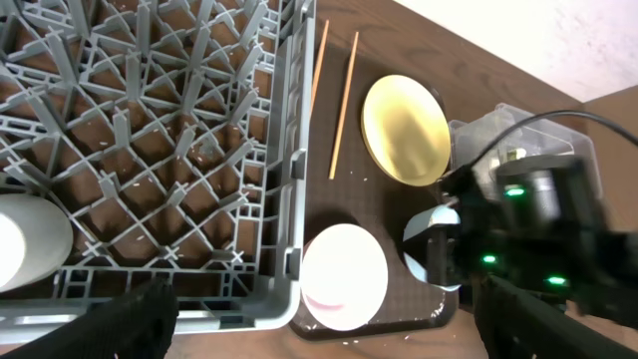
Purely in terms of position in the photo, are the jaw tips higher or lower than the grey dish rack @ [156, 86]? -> The jaw tips are lower in the photo.
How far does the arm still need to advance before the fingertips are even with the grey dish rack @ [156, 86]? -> 284 mm along the approach axis.
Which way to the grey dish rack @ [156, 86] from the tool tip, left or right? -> I'm going with left.
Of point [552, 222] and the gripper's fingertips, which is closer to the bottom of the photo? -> The gripper's fingertips are nearer the bottom of the photo than point [552, 222].
